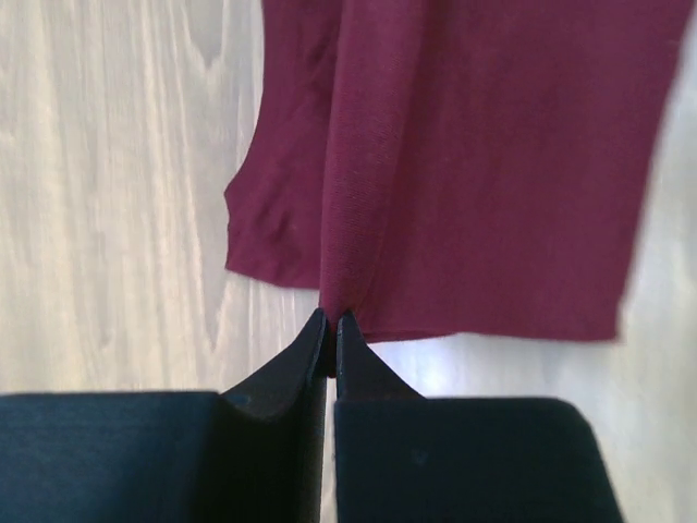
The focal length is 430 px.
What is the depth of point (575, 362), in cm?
25.0
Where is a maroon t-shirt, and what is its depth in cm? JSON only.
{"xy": [441, 174], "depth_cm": 24.4}
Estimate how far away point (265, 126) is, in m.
0.269
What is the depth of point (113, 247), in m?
0.308
